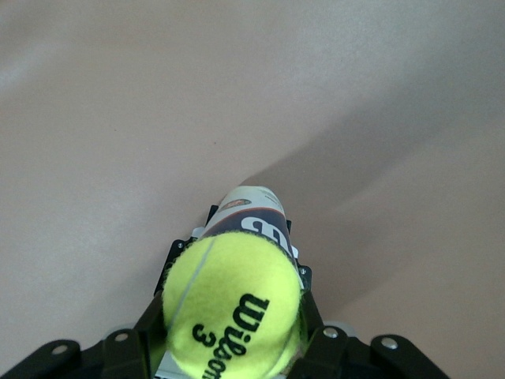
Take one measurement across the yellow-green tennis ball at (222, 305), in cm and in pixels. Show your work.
Actual span: about 5.6 cm
Opposite edges: (163, 305), (298, 305)
Apparent span = 298 - 163 = 135 px
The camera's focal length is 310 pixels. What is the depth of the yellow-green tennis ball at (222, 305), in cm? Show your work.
Depth = focal length * actual span / apparent span = 310 * 5.6 / 135 = 12.9 cm
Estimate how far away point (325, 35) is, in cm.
33.4
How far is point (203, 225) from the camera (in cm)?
37.8
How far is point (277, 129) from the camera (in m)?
0.35
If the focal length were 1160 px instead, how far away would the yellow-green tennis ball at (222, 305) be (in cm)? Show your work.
Depth = focal length * actual span / apparent span = 1160 * 5.6 / 135 = 48.1 cm
